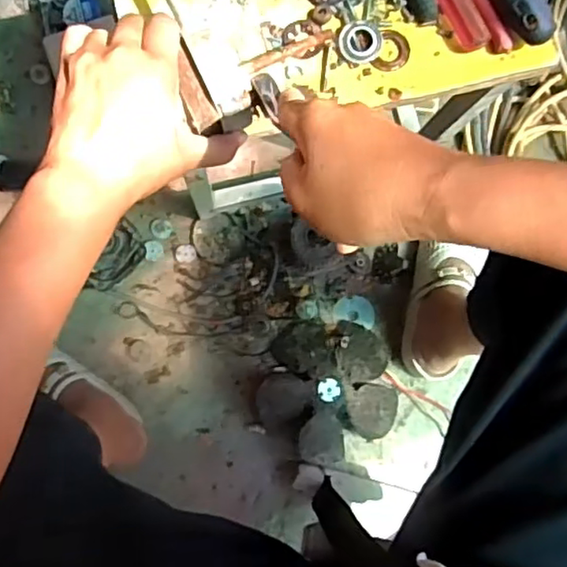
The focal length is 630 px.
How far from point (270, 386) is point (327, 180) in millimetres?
590

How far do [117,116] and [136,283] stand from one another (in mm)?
552

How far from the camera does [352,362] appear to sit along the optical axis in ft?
2.851

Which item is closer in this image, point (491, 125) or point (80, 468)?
point (80, 468)

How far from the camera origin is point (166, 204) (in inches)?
35.06

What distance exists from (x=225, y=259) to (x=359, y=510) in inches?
15.19

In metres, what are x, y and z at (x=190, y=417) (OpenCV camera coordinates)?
(-0.131, 0.187, 0.886)

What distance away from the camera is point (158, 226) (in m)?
0.891

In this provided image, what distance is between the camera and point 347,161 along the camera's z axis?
0.972ft

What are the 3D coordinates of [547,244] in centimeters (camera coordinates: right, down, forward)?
(11.0, -1.7, 26.6)

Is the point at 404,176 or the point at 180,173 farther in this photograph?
the point at 180,173

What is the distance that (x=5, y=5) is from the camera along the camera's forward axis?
899 mm

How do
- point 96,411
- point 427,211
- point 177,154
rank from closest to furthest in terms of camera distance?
point 427,211 < point 177,154 < point 96,411

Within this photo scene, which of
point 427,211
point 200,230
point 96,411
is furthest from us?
point 200,230

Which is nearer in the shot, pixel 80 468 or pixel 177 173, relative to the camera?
pixel 177 173

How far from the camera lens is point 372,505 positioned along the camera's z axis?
0.865 meters

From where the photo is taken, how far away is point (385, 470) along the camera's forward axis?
89.0 cm

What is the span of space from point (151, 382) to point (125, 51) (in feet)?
1.981

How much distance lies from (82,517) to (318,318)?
0.465 m

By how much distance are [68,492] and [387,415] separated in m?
0.485

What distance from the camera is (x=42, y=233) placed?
328mm

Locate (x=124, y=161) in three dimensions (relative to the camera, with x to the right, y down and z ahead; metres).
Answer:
(-0.094, -0.072, 0.362)

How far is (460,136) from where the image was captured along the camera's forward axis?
36.61 inches
